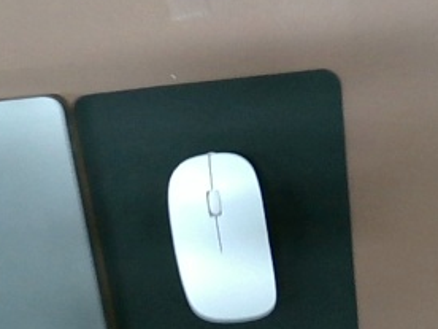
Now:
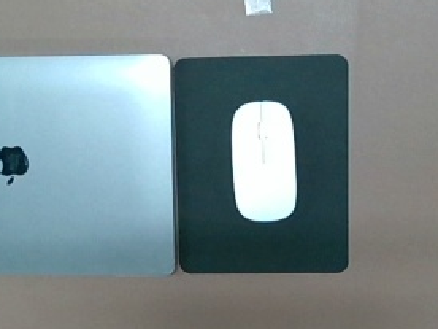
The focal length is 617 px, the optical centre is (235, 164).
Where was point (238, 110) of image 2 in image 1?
[176, 171]
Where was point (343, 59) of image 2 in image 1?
[330, 74]
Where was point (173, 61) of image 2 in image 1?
[70, 102]
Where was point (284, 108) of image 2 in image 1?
[245, 162]
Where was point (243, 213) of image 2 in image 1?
[201, 314]
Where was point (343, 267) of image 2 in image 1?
out of view
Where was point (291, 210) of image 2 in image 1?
[269, 304]
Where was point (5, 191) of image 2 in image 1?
out of view
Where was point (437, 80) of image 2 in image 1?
out of view
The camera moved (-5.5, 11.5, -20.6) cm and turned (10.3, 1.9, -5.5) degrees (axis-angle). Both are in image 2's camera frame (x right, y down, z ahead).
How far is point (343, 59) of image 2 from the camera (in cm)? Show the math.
Match in image 1: (330, 74)
Lens distortion: small
With the camera's turn undone = (330, 74) rotated by (-10.3, -1.9, 5.5) degrees = (311, 194)
Shift in y = 194 − 59 = 135 px
Pixels from centre = 194 − 164 = 30 px
Depth = (focal length × move down − pixels from centre × move ahead) ÷ shift = (617 × 11.5 − 30 × (-20.6)) ÷ 135 = (7095.5 − (-618)) ÷ 135 = 7713.5 ÷ 135 = 57.1 cm
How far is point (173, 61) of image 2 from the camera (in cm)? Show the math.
Match in image 1: (70, 102)
Lens distortion: small
With the camera's turn undone = (70, 102) rotated by (-10.3, -1.9, 5.5) degrees = (50, 196)
Shift in y = 196 − 61 = 135 px
Pixels from centre = 196 − 164 = 32 px
Depth = (focal length × move down − pixels from centre × move ahead) ÷ shift = (617 × 11.5 − 32 × (-20.6)) ÷ 135 = (7095.5 − (-659.2)) ÷ 135 = 7754.7 ÷ 135 = 57.4 cm
